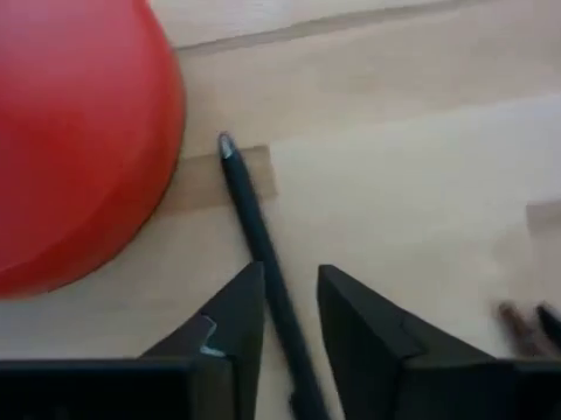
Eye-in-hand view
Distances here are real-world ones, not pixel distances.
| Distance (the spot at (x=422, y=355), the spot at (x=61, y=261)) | 12 centimetres |
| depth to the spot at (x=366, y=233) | 16 centimetres |
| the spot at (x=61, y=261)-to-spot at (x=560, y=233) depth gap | 3 centimetres |
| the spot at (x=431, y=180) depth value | 16 centimetres |
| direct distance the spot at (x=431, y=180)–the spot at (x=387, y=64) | 5 centimetres |
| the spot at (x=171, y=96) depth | 15 centimetres |
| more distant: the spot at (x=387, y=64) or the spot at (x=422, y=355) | the spot at (x=387, y=64) |
